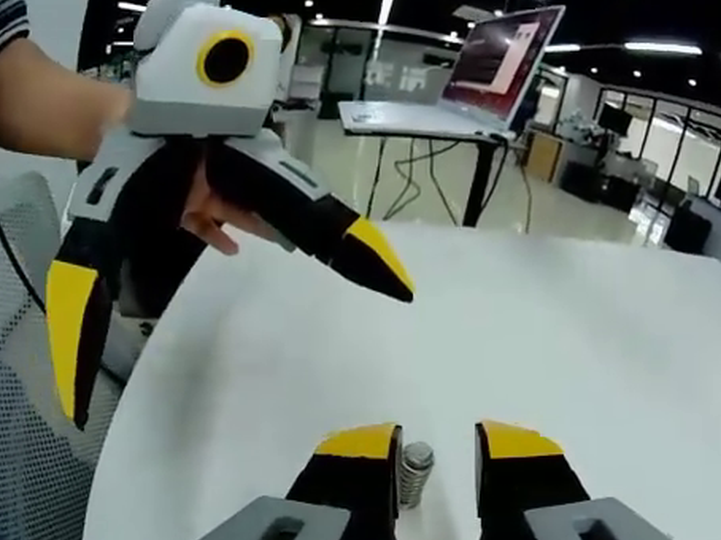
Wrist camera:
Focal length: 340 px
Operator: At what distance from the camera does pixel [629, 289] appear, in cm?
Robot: 37.7 centimeters
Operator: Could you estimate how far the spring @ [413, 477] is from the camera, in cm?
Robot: 12.9 centimeters
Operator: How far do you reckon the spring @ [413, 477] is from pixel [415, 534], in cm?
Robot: 4.9 centimeters
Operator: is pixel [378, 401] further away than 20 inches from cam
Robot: No
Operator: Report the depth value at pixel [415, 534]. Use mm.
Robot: 137 millimeters
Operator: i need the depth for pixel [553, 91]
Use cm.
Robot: 457.9 centimeters
